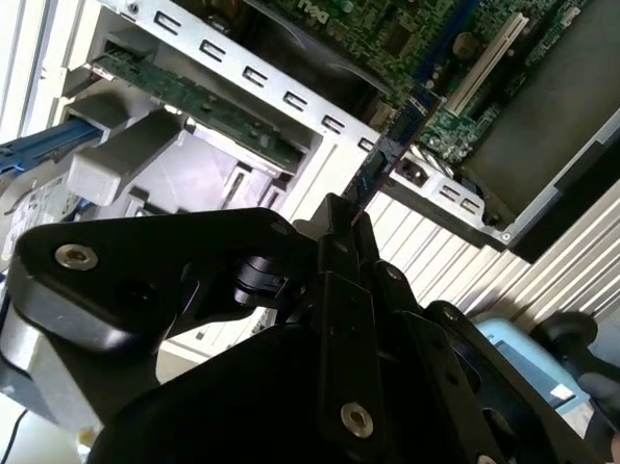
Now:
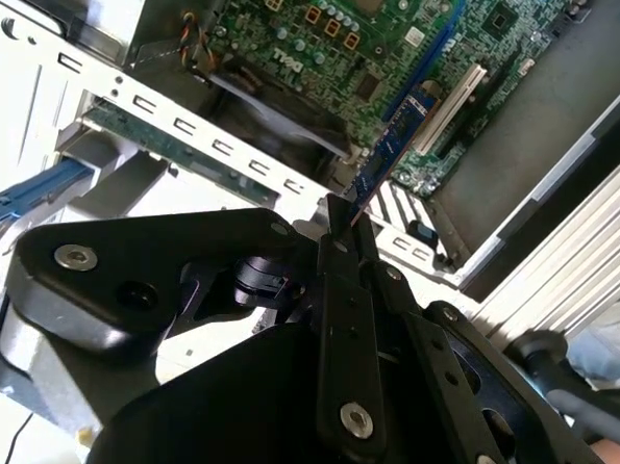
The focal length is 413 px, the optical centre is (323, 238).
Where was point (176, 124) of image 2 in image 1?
[203, 48]
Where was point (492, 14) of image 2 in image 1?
out of view
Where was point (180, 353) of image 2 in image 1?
[190, 337]
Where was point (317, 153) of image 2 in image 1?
[357, 90]
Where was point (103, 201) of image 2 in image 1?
[117, 155]
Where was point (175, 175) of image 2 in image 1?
[192, 131]
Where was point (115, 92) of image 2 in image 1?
[134, 7]
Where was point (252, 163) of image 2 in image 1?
[287, 96]
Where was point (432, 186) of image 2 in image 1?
[464, 152]
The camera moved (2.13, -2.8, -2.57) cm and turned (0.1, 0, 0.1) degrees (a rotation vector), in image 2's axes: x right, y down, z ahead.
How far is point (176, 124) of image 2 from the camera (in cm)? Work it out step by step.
In image 1: (203, 48)
Lens distortion: small
Corrected for the turn = (203, 48) rotated by (-0.1, 0, -0.1) degrees = (203, 49)
Shift in y = 49 - 124 = -75 px
Pixels from centre = 49 - 238 = -189 px
Depth = (focal length * move down - pixels from centre * move ahead) / shift = (413 * (-2.8) - (-189) * (-2.57)) / (-75) = (-1156.4 - 485.73) / (-75) = -1642.13 / (-75) = 21.9 cm
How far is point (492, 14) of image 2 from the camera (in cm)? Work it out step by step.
In image 1: out of view, so can't triangulate
Estimated depth ~ 32.7 cm
